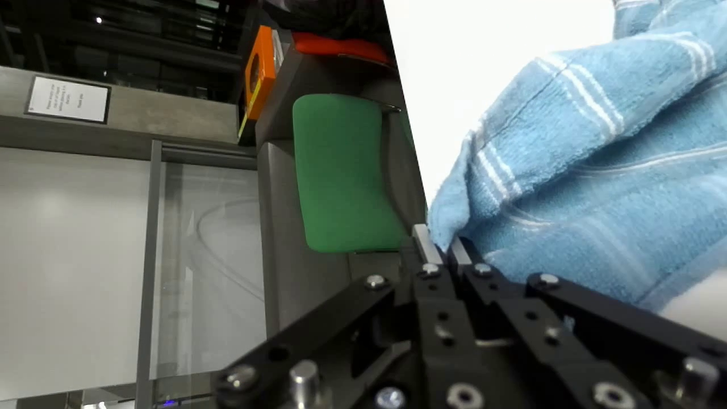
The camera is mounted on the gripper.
| estimated 3D distance, the spot at column 579, row 36 to the spot at column 203, row 132 | 198 cm |
| estimated depth of the spot at column 422, row 199 | 109 cm |
| closest between the spot at column 579, row 36 and the spot at column 38, row 126 | The spot at column 579, row 36 |
